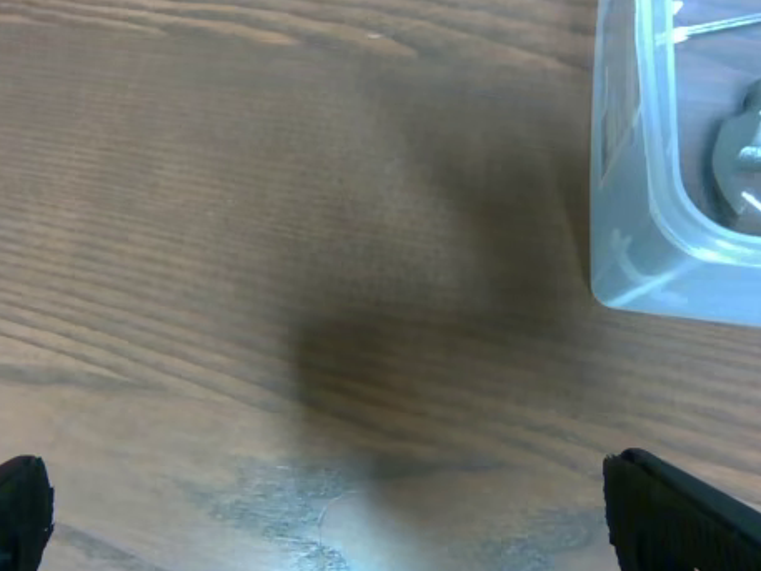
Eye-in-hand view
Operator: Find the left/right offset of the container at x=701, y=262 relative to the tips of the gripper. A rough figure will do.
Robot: right: 9 cm
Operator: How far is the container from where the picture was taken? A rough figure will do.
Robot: 14 cm
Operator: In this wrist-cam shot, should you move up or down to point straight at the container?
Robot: up
